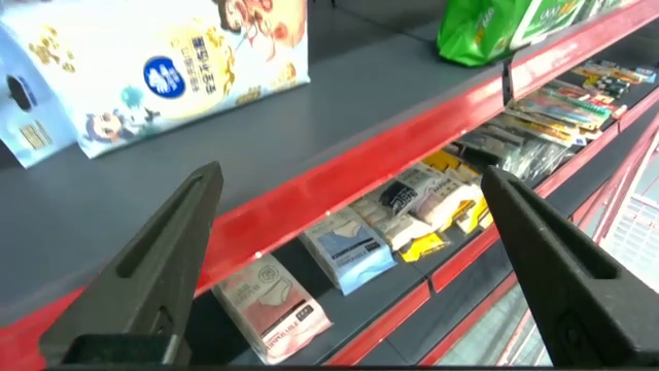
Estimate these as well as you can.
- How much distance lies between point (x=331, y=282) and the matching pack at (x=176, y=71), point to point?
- 450 mm
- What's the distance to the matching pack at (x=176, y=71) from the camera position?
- 244 mm
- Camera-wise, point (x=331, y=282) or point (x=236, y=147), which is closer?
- point (x=236, y=147)
